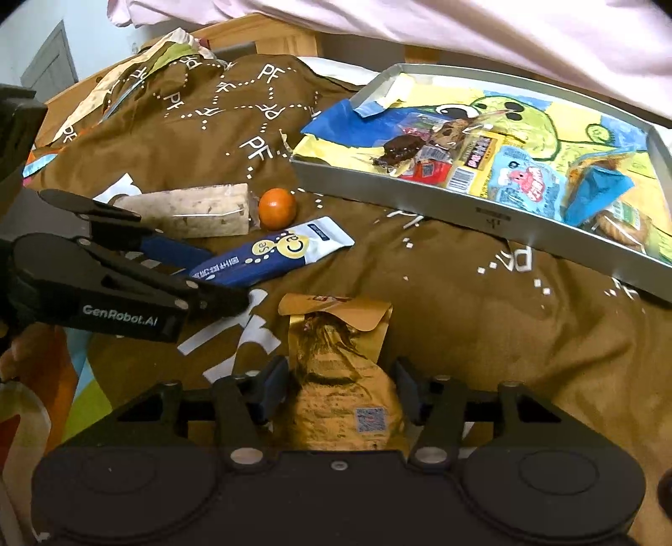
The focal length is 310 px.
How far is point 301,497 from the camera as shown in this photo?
0.046 meters

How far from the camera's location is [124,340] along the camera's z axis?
164 millimetres

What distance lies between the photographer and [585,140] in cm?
23.0

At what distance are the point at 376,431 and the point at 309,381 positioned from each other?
0.118ft

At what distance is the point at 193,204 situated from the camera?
0.226 meters

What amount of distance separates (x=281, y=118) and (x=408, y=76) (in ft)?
0.595

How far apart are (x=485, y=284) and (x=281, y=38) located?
493 mm

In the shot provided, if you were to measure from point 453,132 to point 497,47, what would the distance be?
0.209 meters

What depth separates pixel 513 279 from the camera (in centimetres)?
18.0

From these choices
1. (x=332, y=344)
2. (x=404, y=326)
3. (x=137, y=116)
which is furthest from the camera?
(x=137, y=116)

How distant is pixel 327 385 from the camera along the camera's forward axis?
128mm

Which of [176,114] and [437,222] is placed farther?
[176,114]

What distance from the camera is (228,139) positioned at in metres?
0.301

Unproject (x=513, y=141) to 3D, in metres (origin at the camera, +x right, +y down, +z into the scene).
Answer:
(0.158, -0.135, 0.231)

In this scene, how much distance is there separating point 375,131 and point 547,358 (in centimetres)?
26.3

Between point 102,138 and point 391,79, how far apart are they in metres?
0.378

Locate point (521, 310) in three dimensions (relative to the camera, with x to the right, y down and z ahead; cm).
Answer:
(10.9, 1.2, 16.6)

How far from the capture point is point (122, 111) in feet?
0.940

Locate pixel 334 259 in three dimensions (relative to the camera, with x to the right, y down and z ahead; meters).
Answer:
(-0.003, -0.021, 0.215)

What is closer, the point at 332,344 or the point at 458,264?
the point at 332,344

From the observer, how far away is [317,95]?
363mm

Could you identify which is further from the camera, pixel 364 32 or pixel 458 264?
pixel 364 32

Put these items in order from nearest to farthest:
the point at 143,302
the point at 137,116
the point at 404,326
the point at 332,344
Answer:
the point at 143,302 < the point at 332,344 < the point at 404,326 < the point at 137,116
